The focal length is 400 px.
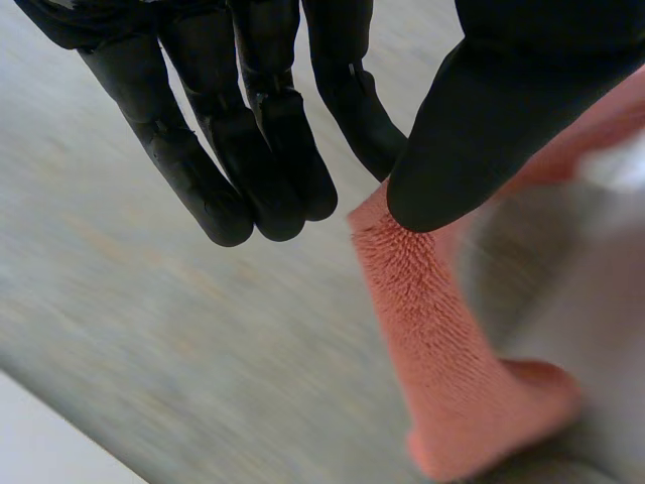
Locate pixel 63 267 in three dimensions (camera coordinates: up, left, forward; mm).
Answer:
(-33, 379, 573)

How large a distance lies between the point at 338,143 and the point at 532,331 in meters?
0.414

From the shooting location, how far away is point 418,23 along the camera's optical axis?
2.148 feet

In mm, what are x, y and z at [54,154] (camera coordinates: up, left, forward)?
(135, 399, 583)

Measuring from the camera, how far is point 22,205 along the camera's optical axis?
1.880 feet

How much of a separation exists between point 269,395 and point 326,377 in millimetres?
88

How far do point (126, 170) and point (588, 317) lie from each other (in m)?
0.681

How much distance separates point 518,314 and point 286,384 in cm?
38.2

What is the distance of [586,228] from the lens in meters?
0.649

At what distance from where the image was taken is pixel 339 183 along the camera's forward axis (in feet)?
2.026

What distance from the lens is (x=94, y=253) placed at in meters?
0.578

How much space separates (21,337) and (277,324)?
0.365 metres

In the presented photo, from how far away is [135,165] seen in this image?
1.947ft

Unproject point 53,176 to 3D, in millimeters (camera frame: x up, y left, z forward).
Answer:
(101, 399, 581)

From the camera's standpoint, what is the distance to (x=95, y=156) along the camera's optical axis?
1.932 feet

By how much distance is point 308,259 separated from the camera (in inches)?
23.85

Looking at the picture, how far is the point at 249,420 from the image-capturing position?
583 mm

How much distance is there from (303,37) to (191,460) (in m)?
0.669
